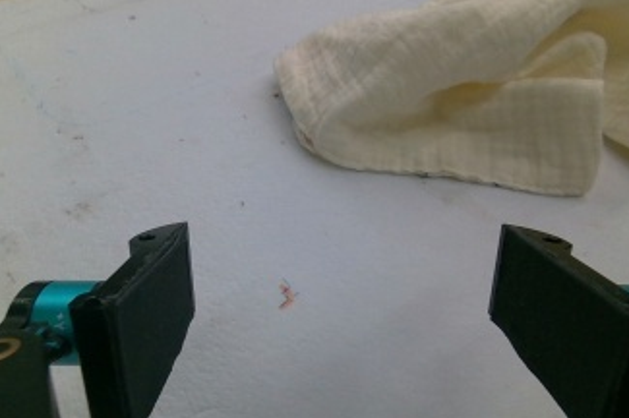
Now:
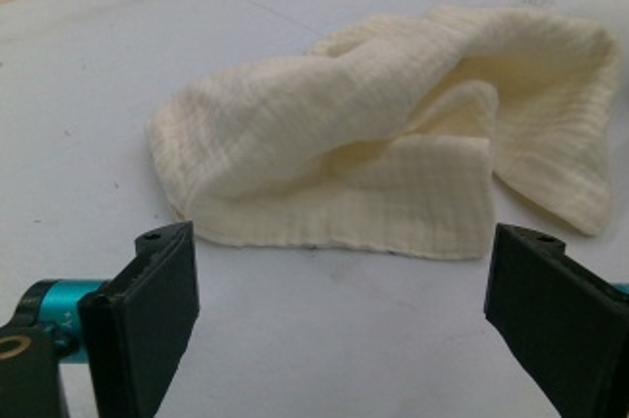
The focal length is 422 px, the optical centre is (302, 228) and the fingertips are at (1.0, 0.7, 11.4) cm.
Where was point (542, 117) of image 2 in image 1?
out of view
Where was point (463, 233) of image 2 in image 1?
[568, 169]
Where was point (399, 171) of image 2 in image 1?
[509, 112]
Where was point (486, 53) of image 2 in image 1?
[604, 3]
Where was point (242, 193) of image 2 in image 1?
[365, 122]
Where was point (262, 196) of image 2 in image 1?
[379, 129]
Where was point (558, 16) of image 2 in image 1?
out of view
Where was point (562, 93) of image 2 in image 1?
out of view
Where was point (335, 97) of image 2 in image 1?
[466, 33]
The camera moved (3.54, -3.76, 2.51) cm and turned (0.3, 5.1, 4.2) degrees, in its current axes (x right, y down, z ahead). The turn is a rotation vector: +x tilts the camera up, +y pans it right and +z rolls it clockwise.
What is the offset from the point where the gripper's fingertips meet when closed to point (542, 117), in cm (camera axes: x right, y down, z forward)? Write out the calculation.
Match in image 1: out of view, so can't triangulate
Depth ≈ 21.7 cm
Right of the camera ≈ 12.5 cm
Down from the camera ≈ -5.8 cm
From the fingertips = (right, down, depth) - fingertips = (12.5, -5.8, 21.7) - (1.0, 0.7, 11.4) = (11.5, -6.5, 10.3) cm
Between the fingers? no
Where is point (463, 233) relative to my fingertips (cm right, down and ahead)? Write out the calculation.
Match in image 1: (568, 169)
Lens distortion: small
With the camera's turn undone = (568, 169) rotated by (-0.3, -5.1, -4.2) degrees = (513, 157)
Shift in y = 157 - 233 = -76 px
Pixels from centre = 157 - 228 = -71 px
Depth = (focal length · move down - pixels from centre · move ahead) / shift = (422 · (-3.76) - (-71) · 2.51) / (-76) = (-1586.72 - (-178.21)) / (-76) = -1408.51 / (-76) = 18.5 cm
Right of the camera = (x - centre x) · depth / focal length = (463 - 302) · 18.5 / 422 = 7.1 cm
Down from the camera = (y - centre y) · depth / focal length = (233 - 228) · 18.5 / 422 = 0.2 cm
From the fingertips = (right, down, depth) - fingertips = (7.1, 0.2, 18.5) - (1.0, 0.7, 11.4) = (6.1, -0.5, 7.1) cm
Between the fingers? no
